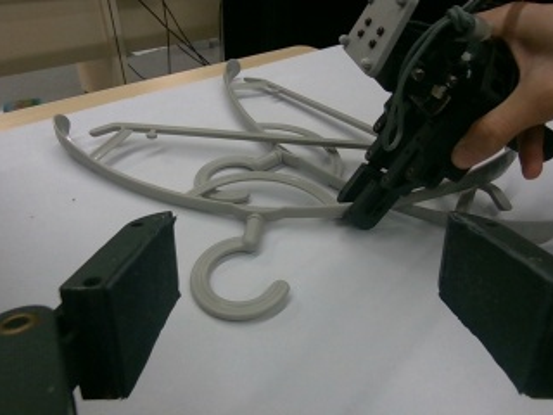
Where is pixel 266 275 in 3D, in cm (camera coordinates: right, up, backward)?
(-0.6, -4.5, -24.7)

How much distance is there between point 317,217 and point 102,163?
0.193m

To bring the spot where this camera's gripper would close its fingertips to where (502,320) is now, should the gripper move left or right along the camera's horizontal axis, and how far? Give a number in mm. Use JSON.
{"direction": "right", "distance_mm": 37}

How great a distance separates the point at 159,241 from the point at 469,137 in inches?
7.33

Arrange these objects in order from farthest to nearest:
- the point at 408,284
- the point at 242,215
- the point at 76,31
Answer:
the point at 76,31 > the point at 242,215 > the point at 408,284

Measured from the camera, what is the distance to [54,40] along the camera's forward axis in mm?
1413

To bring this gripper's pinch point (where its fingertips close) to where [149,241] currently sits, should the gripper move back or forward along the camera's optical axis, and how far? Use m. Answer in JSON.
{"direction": "back", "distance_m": 0.030}

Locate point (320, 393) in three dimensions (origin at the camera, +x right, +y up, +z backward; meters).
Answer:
(0.022, -0.094, -0.188)

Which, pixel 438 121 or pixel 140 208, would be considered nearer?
pixel 438 121

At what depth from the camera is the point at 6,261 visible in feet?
0.803

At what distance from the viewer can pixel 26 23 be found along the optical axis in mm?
1334

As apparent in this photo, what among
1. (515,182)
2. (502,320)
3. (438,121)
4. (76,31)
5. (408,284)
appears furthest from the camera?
(76,31)

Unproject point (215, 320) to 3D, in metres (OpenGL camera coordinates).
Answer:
(-0.036, -0.066, -0.218)

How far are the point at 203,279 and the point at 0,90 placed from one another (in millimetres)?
2360

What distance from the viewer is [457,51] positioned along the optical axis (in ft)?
0.640

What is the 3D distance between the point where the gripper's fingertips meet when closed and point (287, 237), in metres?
0.163

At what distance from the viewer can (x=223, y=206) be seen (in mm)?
290

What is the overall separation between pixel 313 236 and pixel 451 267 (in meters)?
0.183

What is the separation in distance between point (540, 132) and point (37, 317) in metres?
0.264

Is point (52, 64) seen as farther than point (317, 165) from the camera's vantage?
Yes

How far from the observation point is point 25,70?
1408 mm

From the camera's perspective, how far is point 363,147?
0.358 meters

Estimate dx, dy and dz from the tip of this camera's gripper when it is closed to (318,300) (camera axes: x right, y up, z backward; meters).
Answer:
(0.016, -0.050, -0.119)

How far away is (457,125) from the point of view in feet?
0.686

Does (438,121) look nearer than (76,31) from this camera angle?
Yes

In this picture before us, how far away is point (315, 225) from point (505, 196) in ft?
0.510

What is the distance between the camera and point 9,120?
44.1cm
